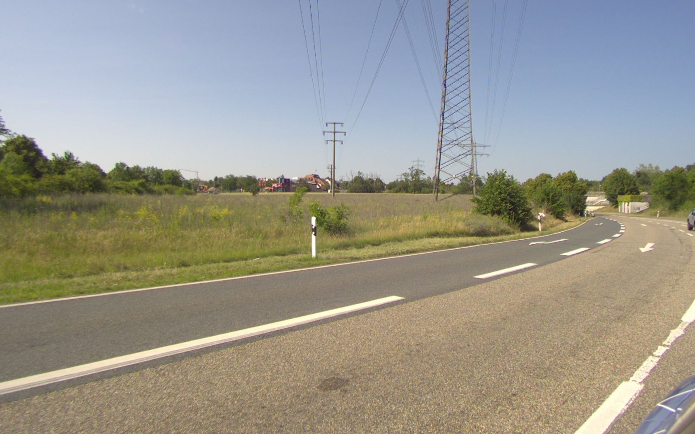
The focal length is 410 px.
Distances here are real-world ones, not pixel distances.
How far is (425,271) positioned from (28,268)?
27.7 ft

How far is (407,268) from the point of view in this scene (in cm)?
959

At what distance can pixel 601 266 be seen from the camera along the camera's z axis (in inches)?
407

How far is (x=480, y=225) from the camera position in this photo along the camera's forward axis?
22229mm

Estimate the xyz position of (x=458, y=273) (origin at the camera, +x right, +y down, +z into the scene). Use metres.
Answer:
(2.45, 1.18, 9.15)

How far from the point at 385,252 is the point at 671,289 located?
683 centimetres

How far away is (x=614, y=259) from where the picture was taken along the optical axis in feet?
38.4

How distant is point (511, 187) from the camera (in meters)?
28.8

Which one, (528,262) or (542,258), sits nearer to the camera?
(528,262)

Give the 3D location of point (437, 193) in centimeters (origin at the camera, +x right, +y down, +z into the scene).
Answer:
(1528, -388, 6983)

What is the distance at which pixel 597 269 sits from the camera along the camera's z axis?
984 cm

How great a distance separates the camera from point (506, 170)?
1177 inches

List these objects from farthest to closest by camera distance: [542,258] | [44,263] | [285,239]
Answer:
[285,239]
[542,258]
[44,263]

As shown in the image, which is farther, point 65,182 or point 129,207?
point 65,182

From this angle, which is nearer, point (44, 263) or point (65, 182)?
point (44, 263)

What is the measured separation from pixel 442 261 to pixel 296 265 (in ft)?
12.8

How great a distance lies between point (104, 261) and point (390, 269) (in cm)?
660

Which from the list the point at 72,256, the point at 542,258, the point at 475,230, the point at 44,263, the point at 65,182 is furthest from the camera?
the point at 65,182

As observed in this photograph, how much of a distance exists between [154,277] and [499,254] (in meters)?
9.62

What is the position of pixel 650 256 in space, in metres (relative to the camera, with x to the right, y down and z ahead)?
(8.97, 1.13, 12.37)

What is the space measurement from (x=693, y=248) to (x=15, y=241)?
2162 centimetres

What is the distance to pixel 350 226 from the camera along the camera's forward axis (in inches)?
742

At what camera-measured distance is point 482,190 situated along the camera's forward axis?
101 feet
